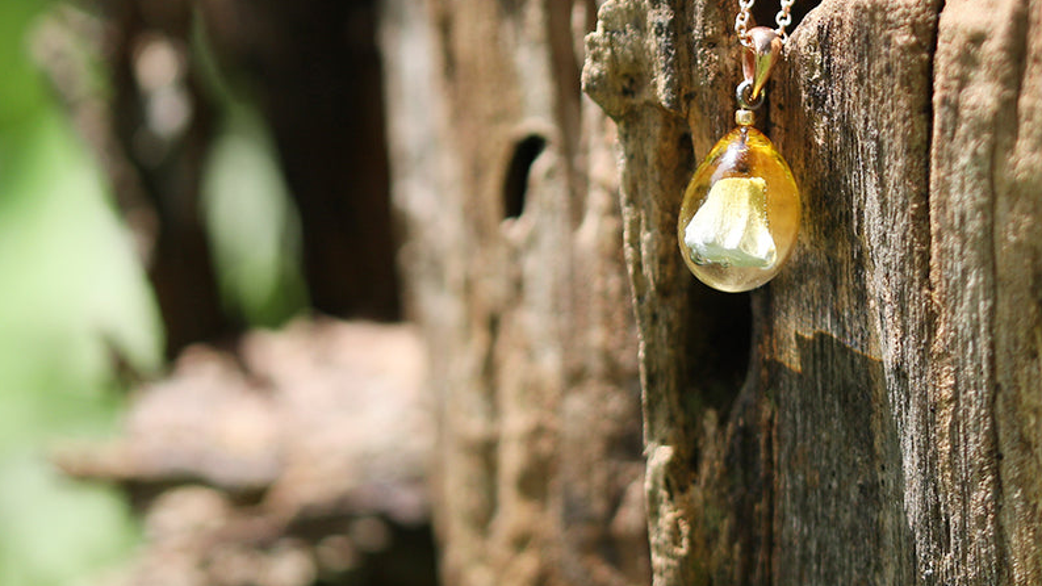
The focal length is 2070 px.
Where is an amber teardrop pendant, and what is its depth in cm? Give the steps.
Position in the image: (739, 213)
Opposite edges: (725, 289), (754, 129)
Apparent span = sqrt((754 - 725)^2 + (289 - 129)^2) = 163 px
Actual span: about 1.9 cm
Depth = focal length * actual span / apparent span = 2070 * 1.9 / 163 = 24.1 cm
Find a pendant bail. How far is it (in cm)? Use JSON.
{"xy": [760, 59], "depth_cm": 24.7}
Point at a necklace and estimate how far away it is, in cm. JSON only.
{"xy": [745, 159], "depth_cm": 24.6}
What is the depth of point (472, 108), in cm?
31.5
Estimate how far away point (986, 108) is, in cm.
23.3
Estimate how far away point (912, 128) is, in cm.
24.0
